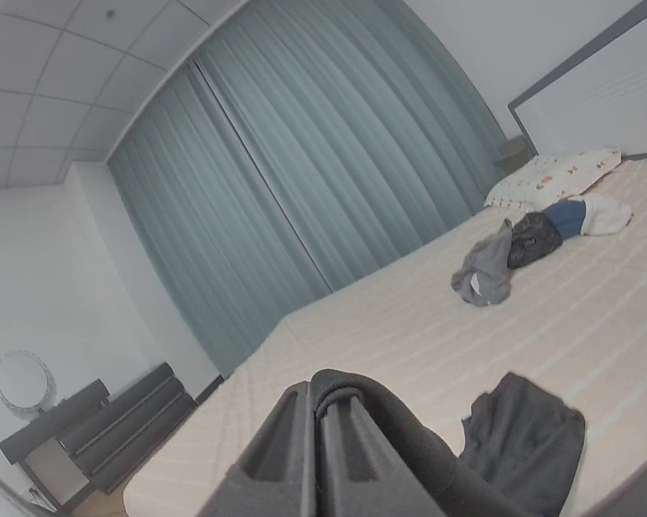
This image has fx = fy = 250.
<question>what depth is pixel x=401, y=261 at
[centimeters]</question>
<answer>Depth: 146.4 centimeters.</answer>
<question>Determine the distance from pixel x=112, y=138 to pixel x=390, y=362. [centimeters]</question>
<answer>Somewhere around 333.2 centimeters.</answer>
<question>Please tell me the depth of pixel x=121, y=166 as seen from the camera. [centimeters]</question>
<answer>Estimated at 232.0 centimeters.</answer>
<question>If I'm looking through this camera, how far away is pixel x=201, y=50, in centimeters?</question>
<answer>That's 179.4 centimeters.</answer>
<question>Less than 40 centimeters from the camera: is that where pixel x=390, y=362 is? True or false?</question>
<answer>False</answer>
